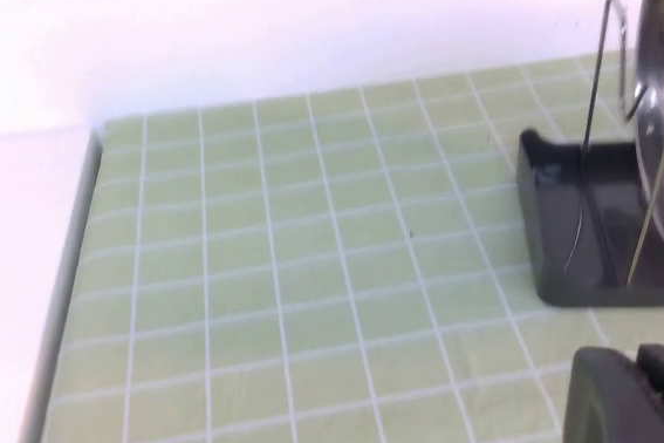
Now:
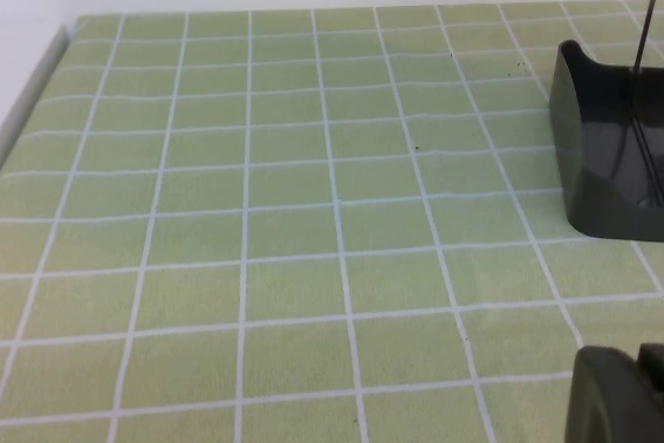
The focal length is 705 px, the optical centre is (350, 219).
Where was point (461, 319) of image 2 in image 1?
[460, 395]
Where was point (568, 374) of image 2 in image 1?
[543, 434]
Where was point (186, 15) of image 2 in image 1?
[199, 112]
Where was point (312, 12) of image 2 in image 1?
[307, 97]
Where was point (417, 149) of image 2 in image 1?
[411, 235]
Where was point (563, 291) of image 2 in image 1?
[537, 361]
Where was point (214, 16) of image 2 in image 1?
[224, 111]
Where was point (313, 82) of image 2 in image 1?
[317, 174]
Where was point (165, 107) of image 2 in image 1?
[198, 213]
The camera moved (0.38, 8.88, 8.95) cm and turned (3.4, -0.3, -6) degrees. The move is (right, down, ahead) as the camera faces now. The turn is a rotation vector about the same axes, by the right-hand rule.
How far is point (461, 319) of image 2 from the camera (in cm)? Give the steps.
In image 1: (460, 395)
Lens distortion: small
Without the rotation = (460, 395) rotated by (-3.4, 0.3, 6) degrees = (444, 451)
Disparity in y = 451 - 319 = 132 px
Pixels from centre = 451 - 219 = 232 px
Depth = (focal length × move down - pixels from centre × move ahead) / disparity = (705 × 8.88 - 232 × 8.95) / 132 = (6260.4 - 2076.4) / 132 = 4184 / 132 = 31.7 cm
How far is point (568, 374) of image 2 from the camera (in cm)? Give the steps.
In image 1: (543, 434)
Lens distortion: small
Without the rotation = (543, 434) rotated by (-3.4, 0.3, 6) degrees = (525, 501)
Disparity in y = 501 - 374 = 127 px
Pixels from centre = 501 - 219 = 282 px
Depth = (focal length × move down - pixels from centre × move ahead) / disparity = (705 × 8.88 - 282 × 8.95) / 127 = (6260.4 - 2523.9) / 127 = 3736.5 / 127 = 29.4 cm
